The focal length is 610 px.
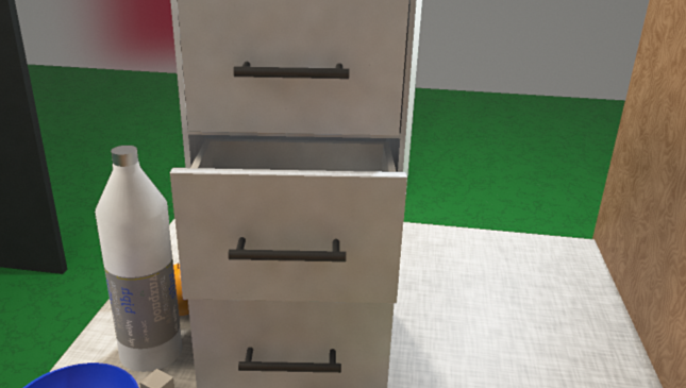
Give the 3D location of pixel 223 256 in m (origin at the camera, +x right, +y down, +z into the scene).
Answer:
(-0.131, 0.069, 0.672)

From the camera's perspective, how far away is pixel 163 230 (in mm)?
774

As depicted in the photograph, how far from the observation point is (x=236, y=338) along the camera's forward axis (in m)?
0.748

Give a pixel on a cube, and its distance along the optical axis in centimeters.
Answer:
[157, 386], 77.3 centimeters

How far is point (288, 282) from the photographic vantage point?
0.688 metres

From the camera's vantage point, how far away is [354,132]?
2.330 feet

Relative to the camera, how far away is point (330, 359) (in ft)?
2.431

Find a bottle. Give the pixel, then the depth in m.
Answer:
(138, 266), 0.765 m

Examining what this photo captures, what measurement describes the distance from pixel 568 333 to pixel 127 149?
0.694 m

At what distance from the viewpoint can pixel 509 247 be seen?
1174 millimetres

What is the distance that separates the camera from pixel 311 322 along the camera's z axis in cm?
73.9

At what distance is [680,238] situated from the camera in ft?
2.736

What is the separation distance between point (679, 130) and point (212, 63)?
643 millimetres

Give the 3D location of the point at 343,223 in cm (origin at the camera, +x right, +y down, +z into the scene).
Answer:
(0.0, 3.2, 65.6)
